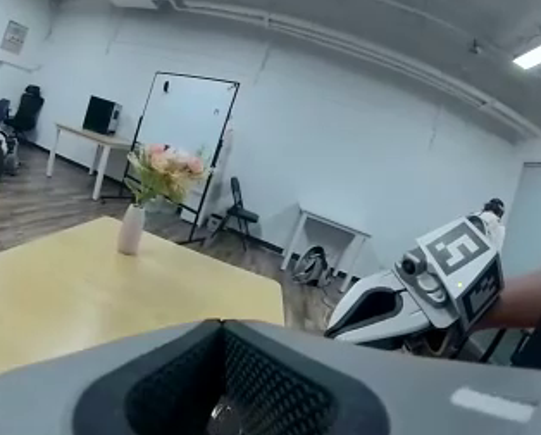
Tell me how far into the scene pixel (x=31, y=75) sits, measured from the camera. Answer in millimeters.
~3386 millimeters
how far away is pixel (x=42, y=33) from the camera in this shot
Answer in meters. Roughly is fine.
~3.12 meters
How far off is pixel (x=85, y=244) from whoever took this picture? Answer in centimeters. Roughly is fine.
~56 centimeters
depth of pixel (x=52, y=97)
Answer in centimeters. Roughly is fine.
~348 centimeters
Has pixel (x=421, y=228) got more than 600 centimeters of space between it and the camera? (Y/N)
N
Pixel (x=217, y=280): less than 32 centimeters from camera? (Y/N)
N
